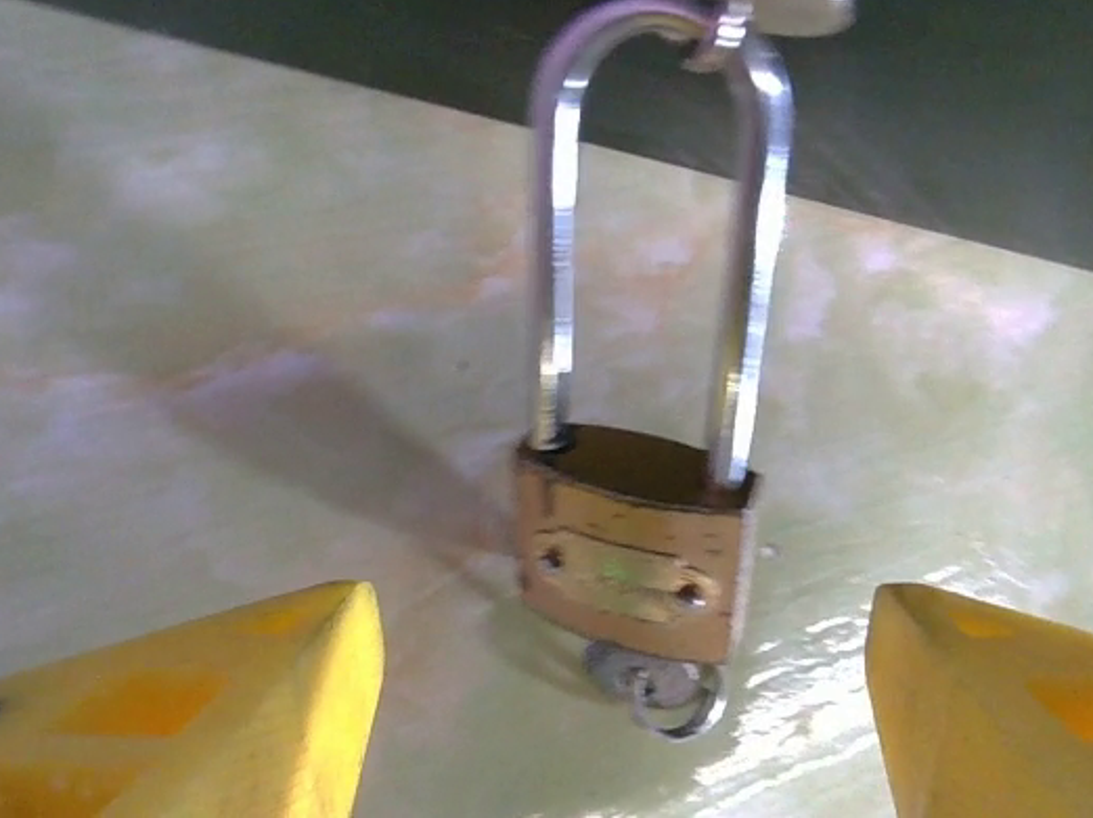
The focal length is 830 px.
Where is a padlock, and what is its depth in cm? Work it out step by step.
Position in the image: (635, 524)
Endpoints: (534, 316), (764, 334)
Apparent size = sqrt((764 - 534)^2 + (334 - 316)^2) = 231 px
Real size: about 2.4 cm
Distance = focal length * real size / apparent size = 830 * 2.4 / 231 = 8.6 cm
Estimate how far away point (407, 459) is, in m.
0.117
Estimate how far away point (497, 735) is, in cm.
11.5
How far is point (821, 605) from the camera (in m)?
0.126
